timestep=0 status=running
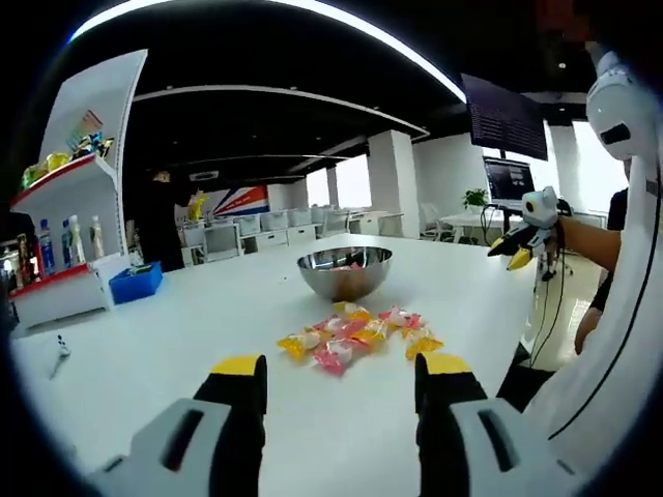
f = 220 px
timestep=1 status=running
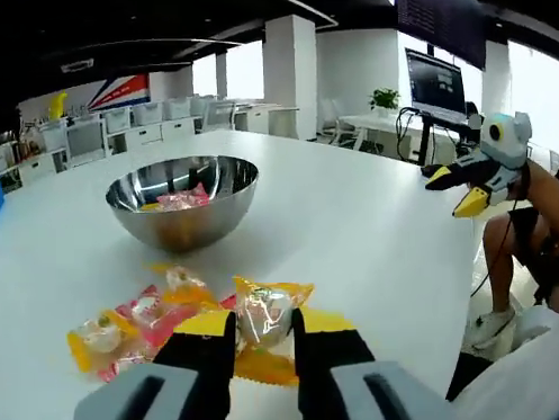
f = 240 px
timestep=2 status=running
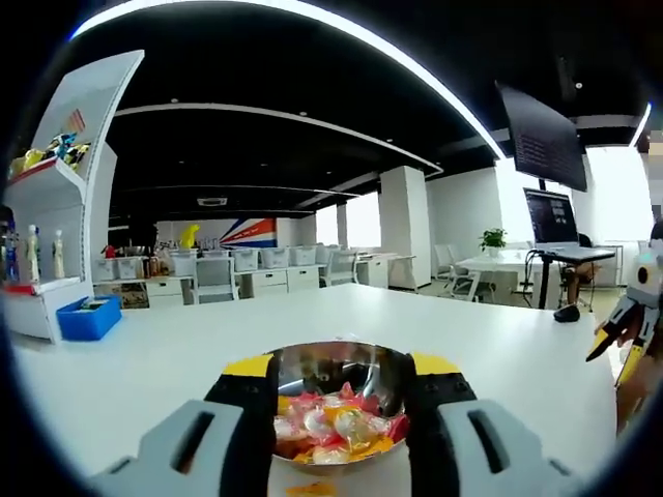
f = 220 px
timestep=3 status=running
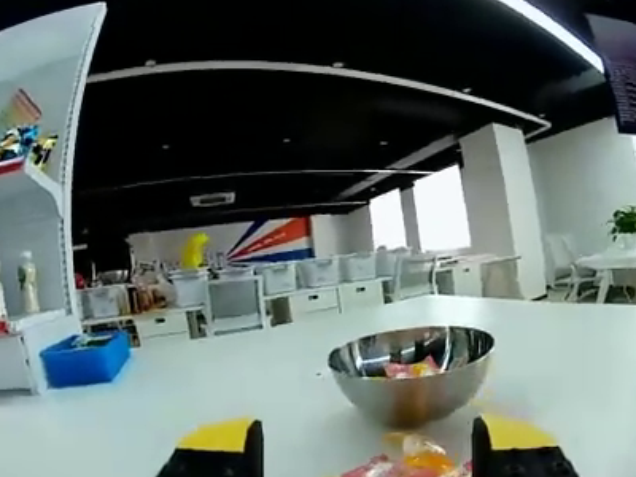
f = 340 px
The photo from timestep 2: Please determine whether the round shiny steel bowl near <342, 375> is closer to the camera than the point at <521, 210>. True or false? true
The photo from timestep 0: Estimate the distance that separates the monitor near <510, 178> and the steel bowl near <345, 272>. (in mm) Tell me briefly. 1031 millimeters or so.
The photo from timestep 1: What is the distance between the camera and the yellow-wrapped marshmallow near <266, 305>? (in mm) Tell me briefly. 107 millimeters or so.
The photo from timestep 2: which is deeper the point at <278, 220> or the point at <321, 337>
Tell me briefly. Looks like the point at <278, 220>.
